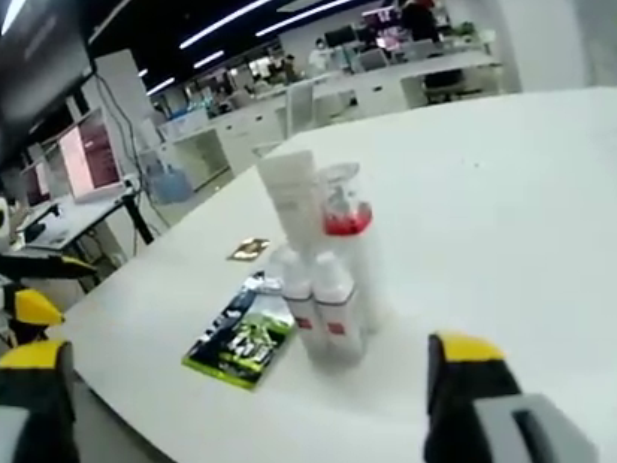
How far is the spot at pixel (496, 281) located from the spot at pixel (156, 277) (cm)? 55.8 centimeters
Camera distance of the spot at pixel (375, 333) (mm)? 302 millimeters
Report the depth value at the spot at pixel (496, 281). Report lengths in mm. 297 millimeters
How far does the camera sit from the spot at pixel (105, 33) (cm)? 310.7 centimeters
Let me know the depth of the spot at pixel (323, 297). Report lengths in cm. 24.5 centimeters
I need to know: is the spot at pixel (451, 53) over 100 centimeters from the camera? Yep
